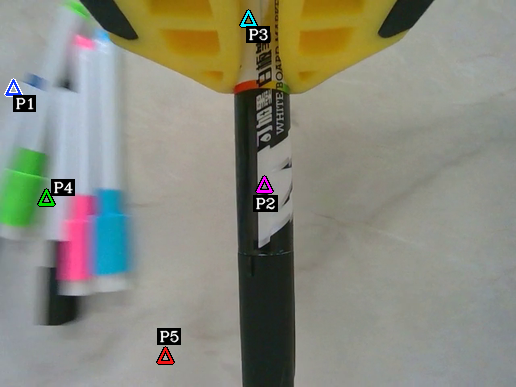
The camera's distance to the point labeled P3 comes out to 7.8 cm.
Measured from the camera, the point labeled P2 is 7.9 cm away.
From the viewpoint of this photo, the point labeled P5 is 12.6 cm away.
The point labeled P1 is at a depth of 16.0 cm.
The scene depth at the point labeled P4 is 14.7 cm.
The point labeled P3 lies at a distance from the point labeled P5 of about 12.4 cm.
